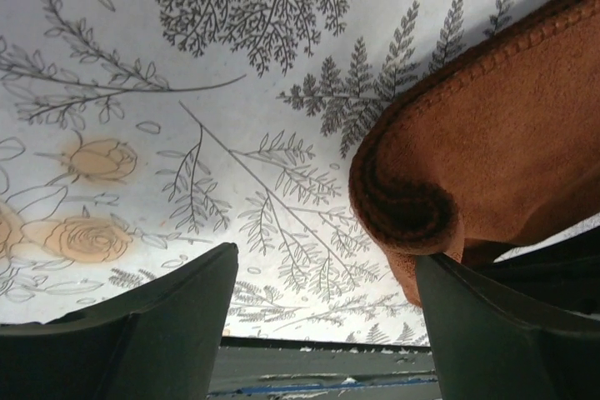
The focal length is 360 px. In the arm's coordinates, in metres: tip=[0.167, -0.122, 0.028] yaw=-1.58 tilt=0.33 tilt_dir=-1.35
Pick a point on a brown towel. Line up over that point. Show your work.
Brown towel: pixel (534, 132)
Spot straight below the gripper: (309, 209)
Error right in the picture ≈ 0.099 m
Error up in the picture ≈ 0.031 m
Picture right, in the arm's axes = (cos(yaw), sin(yaw)) = (cos(-1.58), sin(-1.58)) = (-0.009, -1.000)
Picture up, in the arm's axes = (-sin(yaw), cos(yaw)) = (1.000, -0.009)
Move = error right × picture right + error up × picture up = 0.099 × (-0.009, -1.000) + 0.031 × (1.000, -0.009) = (0.030, -0.099) m
Goal = tip + move = (0.167, -0.122) + (0.030, -0.099) = (0.197, -0.221) m
Distance to move = √(0.030² + (-0.099)²) = 0.103 m
Already lined up (within 0.02 m)? 0.103 ≥ 0.02, so no
